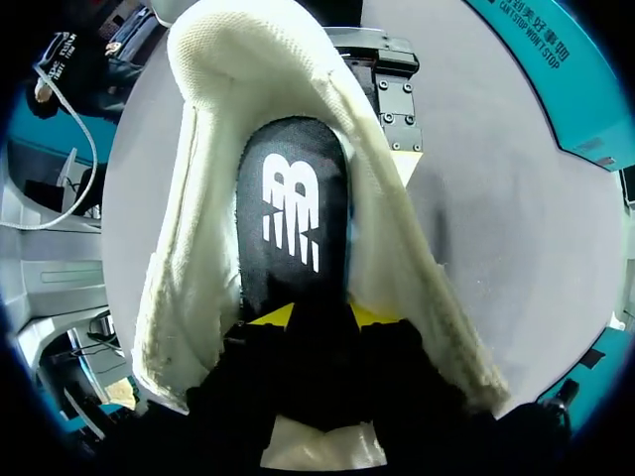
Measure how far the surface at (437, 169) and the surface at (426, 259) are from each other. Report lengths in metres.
0.093 metres
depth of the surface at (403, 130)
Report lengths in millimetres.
90 millimetres
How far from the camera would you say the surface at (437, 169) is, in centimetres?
12.7 centimetres
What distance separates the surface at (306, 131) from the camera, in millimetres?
108 millimetres
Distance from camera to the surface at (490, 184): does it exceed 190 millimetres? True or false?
false
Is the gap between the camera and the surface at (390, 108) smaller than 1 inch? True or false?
false
